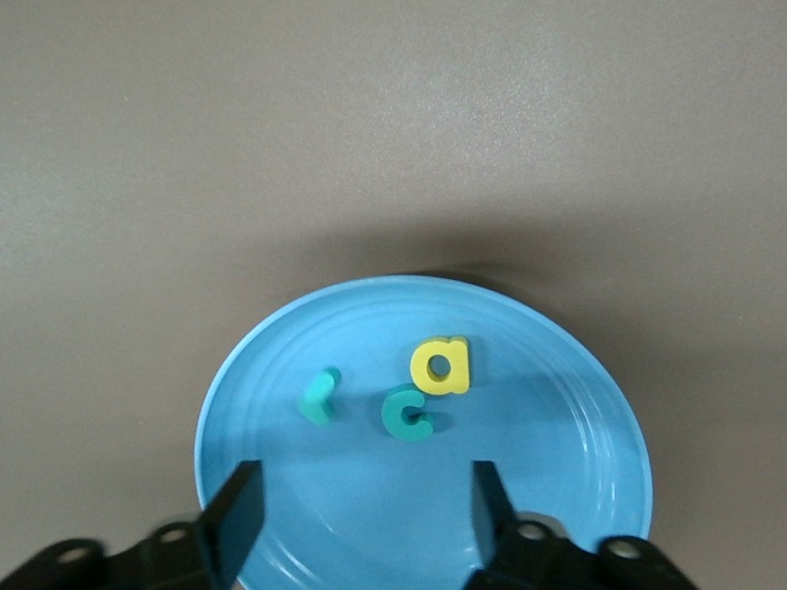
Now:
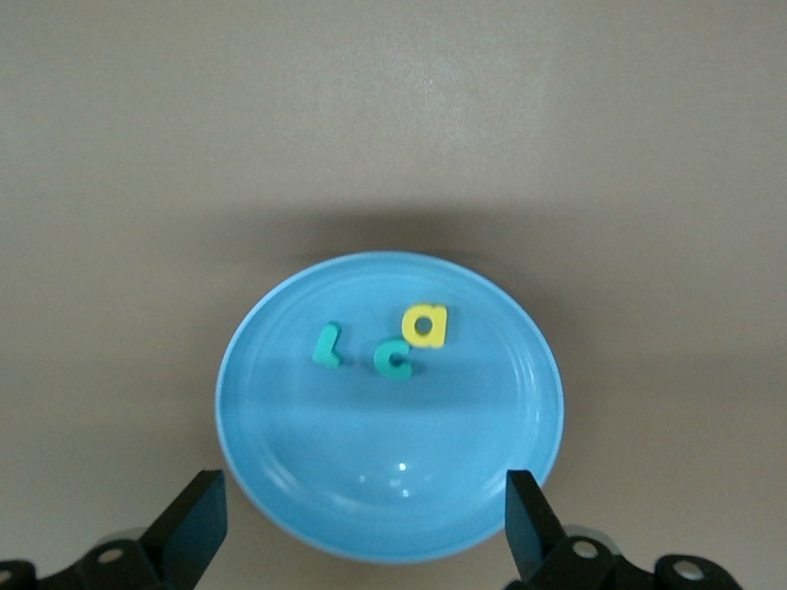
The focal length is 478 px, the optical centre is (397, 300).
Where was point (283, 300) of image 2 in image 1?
[259, 348]
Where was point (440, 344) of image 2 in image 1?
[465, 389]
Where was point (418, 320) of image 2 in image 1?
[431, 360]
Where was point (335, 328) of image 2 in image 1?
[330, 378]
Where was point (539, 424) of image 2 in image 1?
[616, 492]
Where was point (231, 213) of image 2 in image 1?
[194, 248]
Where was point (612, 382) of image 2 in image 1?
[721, 425]
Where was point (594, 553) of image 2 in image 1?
on the gripper
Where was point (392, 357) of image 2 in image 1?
[405, 411]
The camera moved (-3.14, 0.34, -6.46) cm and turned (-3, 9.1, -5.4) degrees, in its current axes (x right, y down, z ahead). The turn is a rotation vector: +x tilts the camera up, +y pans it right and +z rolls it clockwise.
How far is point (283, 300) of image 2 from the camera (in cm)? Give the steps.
In image 1: (259, 348)
Lens distortion: small
With the camera's turn undone = (259, 348) rotated by (3, -9.1, 5.4) degrees = (170, 307)
Shift in x = 170 - 283 = -113 px
Pixels from centre = 170 - 397 = -227 px
Depth = (focal length × move right - pixels from centre × move ahead) / shift = (478 × (-3.14) - (-227) × (-6.46)) / (-113) = (-1500.92 - 1466.42) / (-113) = -2967.34 / (-113) = 26.3 cm
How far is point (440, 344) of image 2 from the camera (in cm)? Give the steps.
In image 1: (465, 389)
Lens distortion: small
With the camera's turn undone = (465, 389) rotated by (3, -9.1, 5.4) degrees = (381, 365)
Shift in x = 381 - 440 = -59 px
Pixels from centre = 381 - 397 = -16 px
Depth = (focal length × move right - pixels from centre × move ahead) / shift = (478 × (-3.14) - (-16) × (-6.46)) / (-59) = (-1500.92 - 103.36) / (-59) = -1604.28 / (-59) = 27.2 cm
